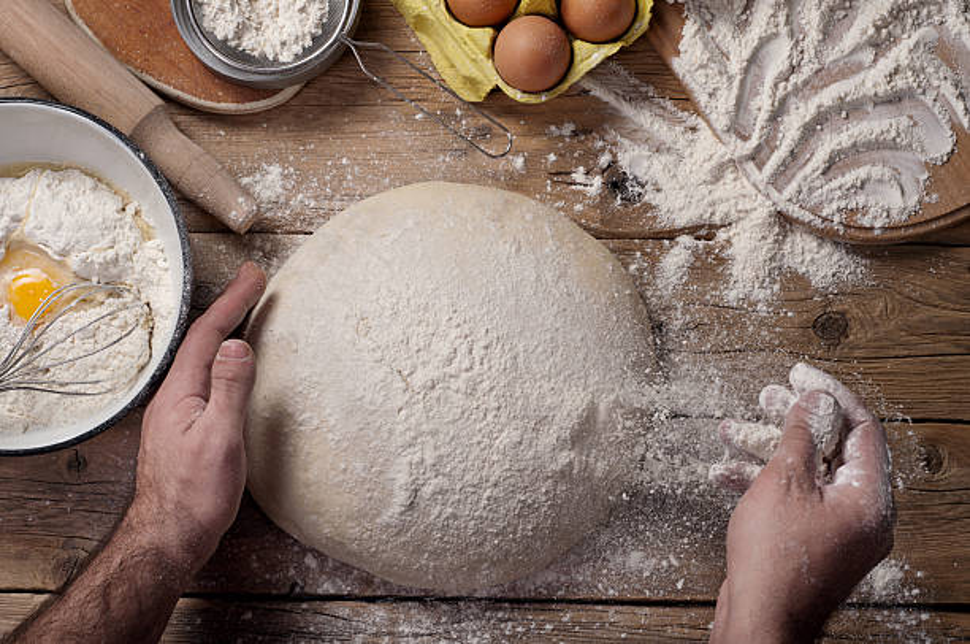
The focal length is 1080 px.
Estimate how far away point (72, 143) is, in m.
0.66
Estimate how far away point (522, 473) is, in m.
0.62
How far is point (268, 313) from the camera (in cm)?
65.7
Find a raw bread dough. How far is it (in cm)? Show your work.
Pixel: (446, 386)
Opposite edges: (309, 544), (579, 230)
Apparent span = sqrt((579 - 309)^2 + (544 - 230)^2) = 414 px
Real span ≈ 24.1 cm
Depth = focal length * real span / apparent span = 1080 * 24.1 / 414 = 62.9 cm
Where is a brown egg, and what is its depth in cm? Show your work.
Pixel: (533, 53)
Opposite edges: (495, 51), (571, 56)
Apparent span = sqrt((571 - 495)^2 + (56 - 51)^2) = 76 px
Real span ≈ 4.6 cm
Depth = focal length * real span / apparent span = 1080 * 4.6 / 76 = 65.4 cm
